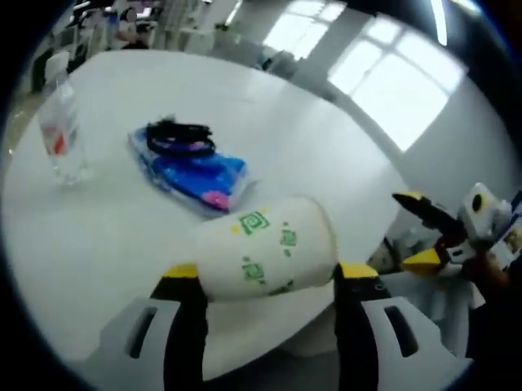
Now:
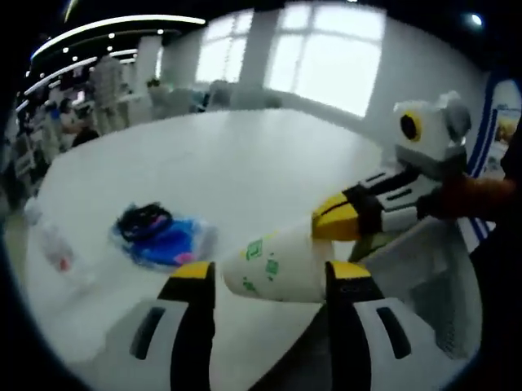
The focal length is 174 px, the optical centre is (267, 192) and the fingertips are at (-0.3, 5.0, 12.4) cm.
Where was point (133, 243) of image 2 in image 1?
[159, 155]
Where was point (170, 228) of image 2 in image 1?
[211, 159]
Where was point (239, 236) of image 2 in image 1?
[277, 195]
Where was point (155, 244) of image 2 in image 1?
[184, 168]
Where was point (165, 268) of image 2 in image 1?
[187, 200]
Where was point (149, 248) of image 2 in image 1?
[175, 170]
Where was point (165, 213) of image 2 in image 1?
[209, 141]
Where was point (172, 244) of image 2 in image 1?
[206, 177]
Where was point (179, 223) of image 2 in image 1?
[224, 158]
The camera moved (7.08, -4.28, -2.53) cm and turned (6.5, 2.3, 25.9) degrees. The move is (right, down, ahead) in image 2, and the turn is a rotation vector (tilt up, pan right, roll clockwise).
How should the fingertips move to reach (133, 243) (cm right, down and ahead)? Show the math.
Same point in image 1: (159, 155)
Lens distortion: too large to triangulate
Depth by eye ≈ 22.6 cm
Right of the camera ≈ -23.5 cm
Down from the camera ≈ 8.9 cm
Offset = (right, down, depth) - fingertips = (-23.5, 8.9, 22.6) - (-0.3, 5.0, 12.4) = (-23.2, 3.9, 10.2) cm
Between the fingers? no
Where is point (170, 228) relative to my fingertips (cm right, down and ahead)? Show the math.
Same point in image 1: (211, 159)
Lens distortion: too large to triangulate
Depth by eye ≈ 26.3 cm
Right of the camera ≈ -16.8 cm
Down from the camera ≈ 6.3 cm
Offset = (right, down, depth) - fingertips = (-16.8, 6.3, 26.3) - (-0.3, 5.0, 12.4) = (-16.5, 1.3, 13.9) cm
Between the fingers? no
